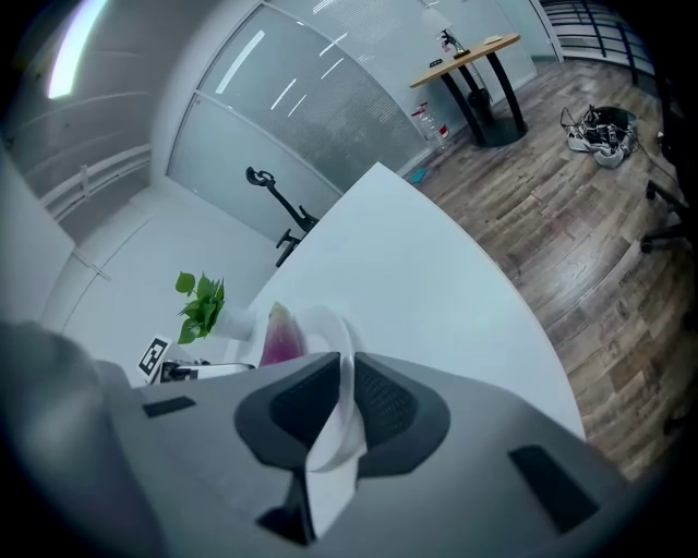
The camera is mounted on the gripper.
In camera coordinates, the point at (259, 269) has a depth of seventy-five inches.
The depth of the point at (438, 313) is four inches.
The camera sees the point at (326, 249) at a depth of ten inches.
As far as I can tell, the point at (269, 223) is eighty inches from the camera.
The camera sees the point at (364, 189) at a depth of ten inches.
Looking at the point at (280, 184) and the point at (397, 312), the camera sits closer to the point at (397, 312).
